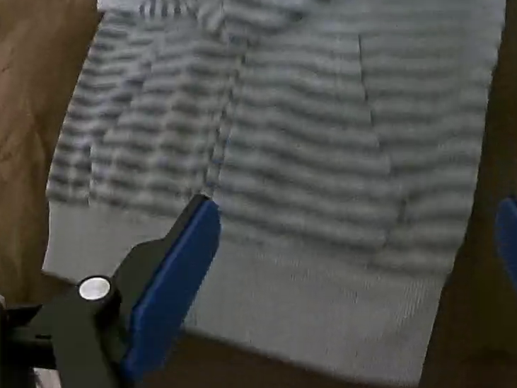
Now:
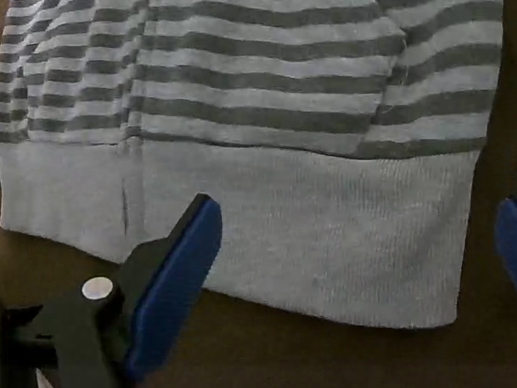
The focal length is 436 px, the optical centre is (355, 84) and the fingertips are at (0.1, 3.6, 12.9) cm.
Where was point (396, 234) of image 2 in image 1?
[386, 322]
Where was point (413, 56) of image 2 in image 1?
[411, 211]
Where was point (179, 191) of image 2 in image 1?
[231, 275]
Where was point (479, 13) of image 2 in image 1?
[460, 188]
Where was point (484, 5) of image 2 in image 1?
[464, 183]
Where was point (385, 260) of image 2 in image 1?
[377, 339]
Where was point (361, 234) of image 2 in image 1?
[362, 320]
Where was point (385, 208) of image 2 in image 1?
[381, 304]
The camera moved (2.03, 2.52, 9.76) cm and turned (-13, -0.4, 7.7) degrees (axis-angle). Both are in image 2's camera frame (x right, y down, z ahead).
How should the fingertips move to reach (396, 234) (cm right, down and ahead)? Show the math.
Same point in image 1: (386, 322)
Lens distortion: too large to triangulate
Depth by eye ~ 17.6 cm
Right of the camera ~ 1.7 cm
Down from the camera ~ 6.3 cm
Offset = (right, down, depth) - fingertips = (1.7, 6.3, 17.6) - (0.1, 3.6, 12.9) = (1.6, 2.7, 4.7) cm
If I closed now, would that point be between the fingertips? no
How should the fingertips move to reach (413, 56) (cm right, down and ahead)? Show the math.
Same point in image 1: (411, 211)
Lens distortion: too large to triangulate
Depth by eye ~ 19.0 cm
Right of the camera = (x - centre x) * depth / focal length = (413 - 355) * 19.0 / 436 = 2.5 cm
Down from the camera = (y - centre y) * depth / focal length = (56 - 84) * 19.0 / 436 = -1.2 cm
Offset = (right, down, depth) - fingertips = (2.5, -1.2, 19.0) - (0.1, 3.6, 12.9) = (2.4, -4.8, 6.1) cm
If I closed now, would that point be between the fingertips? no
